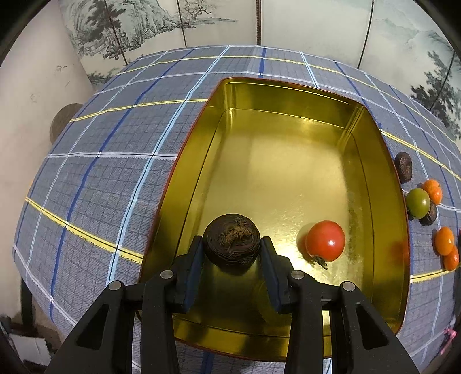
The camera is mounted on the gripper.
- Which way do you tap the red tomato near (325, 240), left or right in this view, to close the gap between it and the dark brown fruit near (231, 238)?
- left
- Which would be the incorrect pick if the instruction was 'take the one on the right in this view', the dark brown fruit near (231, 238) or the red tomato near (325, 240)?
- the dark brown fruit
